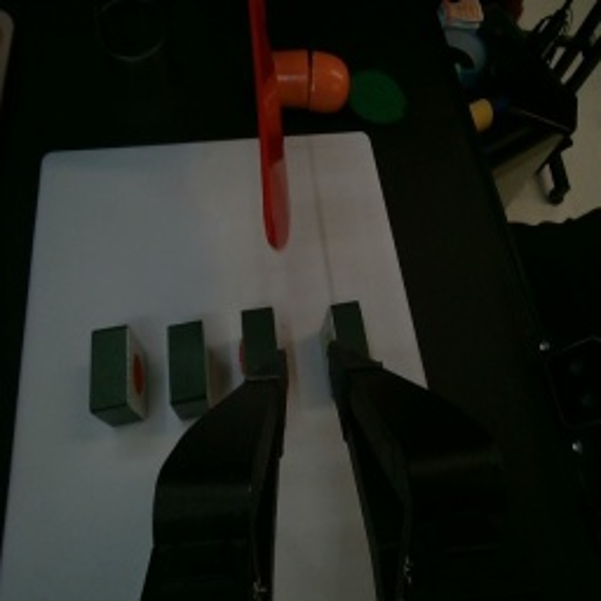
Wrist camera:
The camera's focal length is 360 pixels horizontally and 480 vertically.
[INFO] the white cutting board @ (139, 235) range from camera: 239 millimetres
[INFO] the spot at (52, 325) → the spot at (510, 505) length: 288 millimetres
